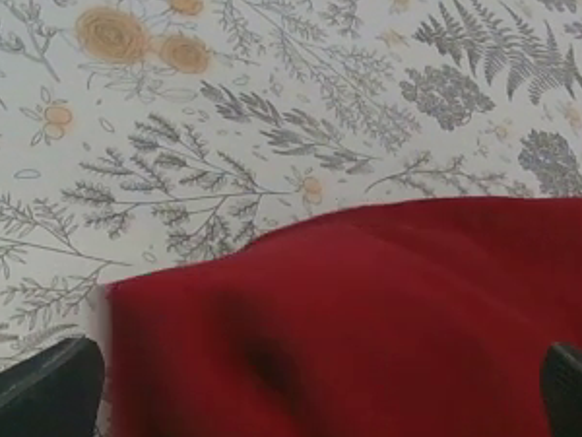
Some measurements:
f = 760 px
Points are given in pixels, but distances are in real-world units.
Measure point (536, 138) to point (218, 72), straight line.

~23 centimeters

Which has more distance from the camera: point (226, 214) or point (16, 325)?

Point (226, 214)

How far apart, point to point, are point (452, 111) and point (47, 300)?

~29 centimeters

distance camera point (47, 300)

~34 centimeters

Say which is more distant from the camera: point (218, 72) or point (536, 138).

Point (536, 138)

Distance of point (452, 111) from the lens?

~51 centimeters

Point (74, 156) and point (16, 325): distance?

~9 centimeters

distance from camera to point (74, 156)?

~38 centimeters

